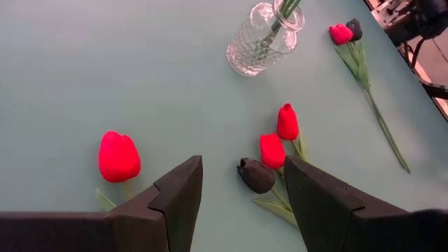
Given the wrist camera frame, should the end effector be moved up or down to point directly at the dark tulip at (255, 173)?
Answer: Down
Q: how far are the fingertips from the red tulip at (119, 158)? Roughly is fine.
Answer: Around 13 centimeters
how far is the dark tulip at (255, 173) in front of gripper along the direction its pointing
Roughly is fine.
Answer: Around 13 centimeters
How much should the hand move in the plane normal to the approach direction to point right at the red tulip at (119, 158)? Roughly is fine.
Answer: Left: 10 centimeters, then down: 4 centimeters
